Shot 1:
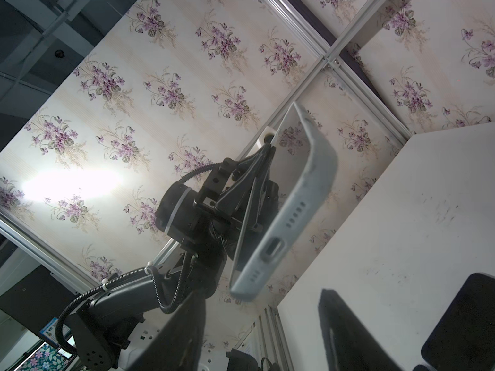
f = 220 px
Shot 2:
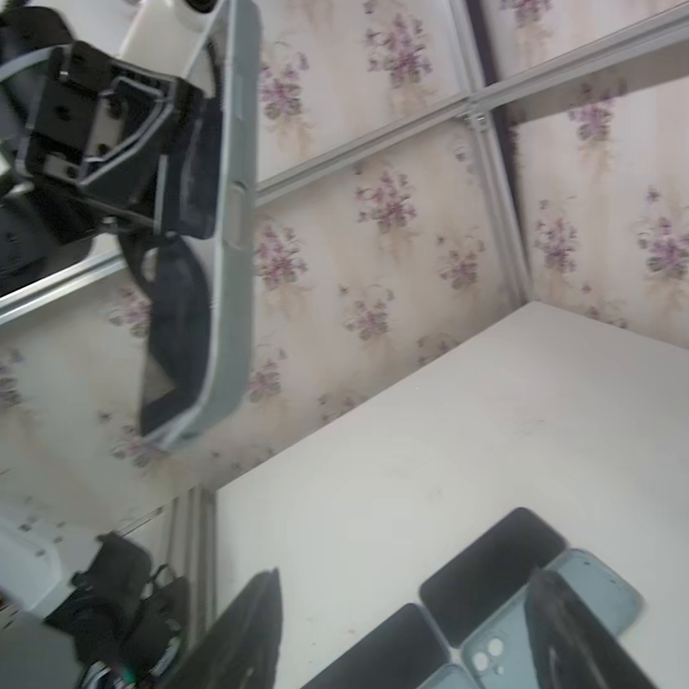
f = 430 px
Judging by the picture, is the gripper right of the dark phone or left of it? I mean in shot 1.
left
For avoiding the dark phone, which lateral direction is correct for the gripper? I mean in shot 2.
left
